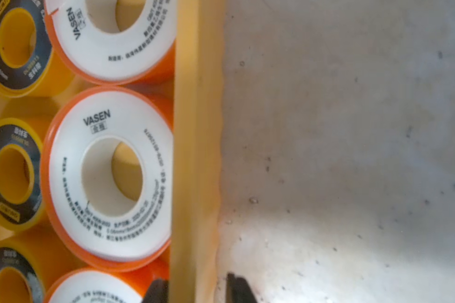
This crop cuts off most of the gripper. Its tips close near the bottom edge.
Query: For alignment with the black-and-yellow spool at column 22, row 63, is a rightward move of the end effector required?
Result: no
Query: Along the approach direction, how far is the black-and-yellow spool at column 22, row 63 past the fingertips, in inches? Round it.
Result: About 4in, forward only.
